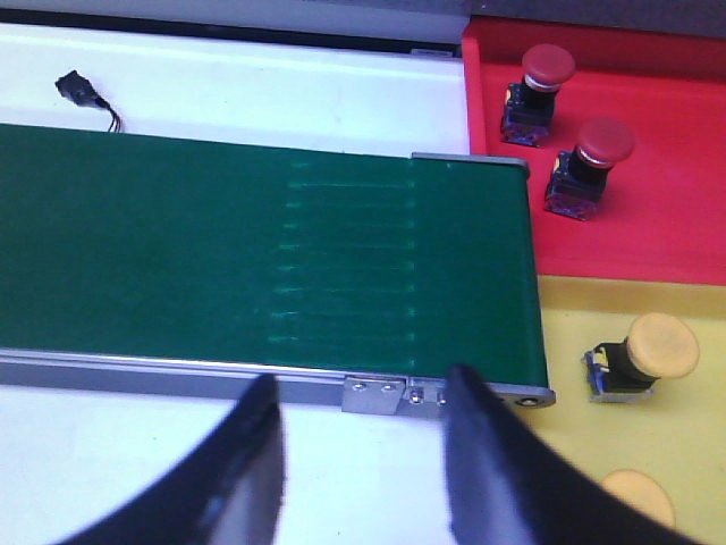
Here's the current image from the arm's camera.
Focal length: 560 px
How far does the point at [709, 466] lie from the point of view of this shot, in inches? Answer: The estimated depth of the point at [709, 466] from the camera is 13.8 inches.
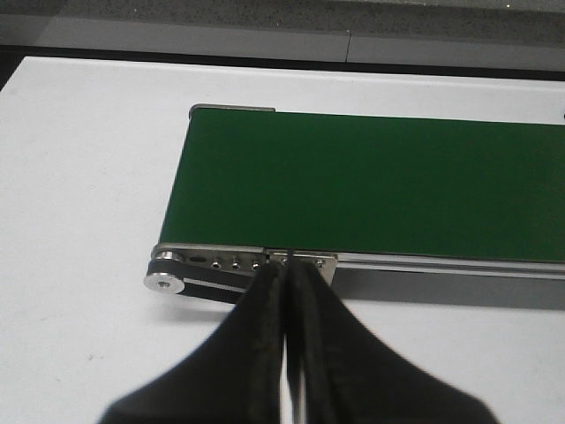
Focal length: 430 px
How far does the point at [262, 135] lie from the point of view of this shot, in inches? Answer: The estimated depth of the point at [262, 135] from the camera is 15.1 inches.
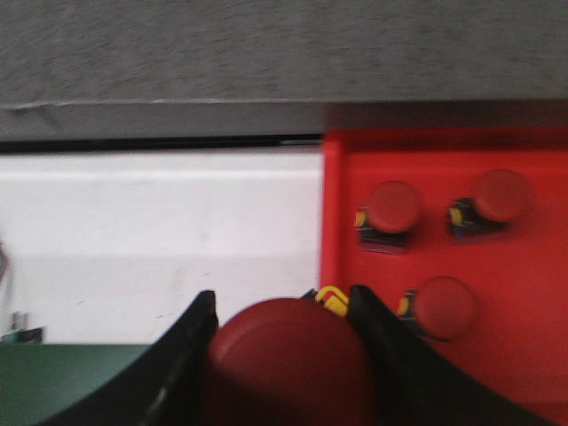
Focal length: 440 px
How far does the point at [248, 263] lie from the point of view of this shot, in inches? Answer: The estimated depth of the point at [248, 263] from the camera is 14.7 inches.
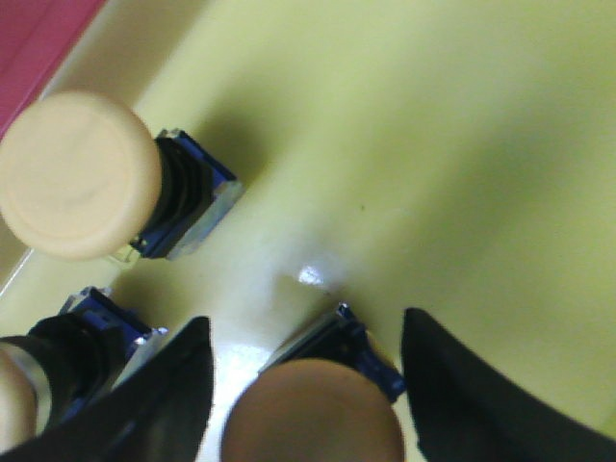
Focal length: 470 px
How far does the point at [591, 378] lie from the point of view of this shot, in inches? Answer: The estimated depth of the point at [591, 378] from the camera is 6.3 inches.
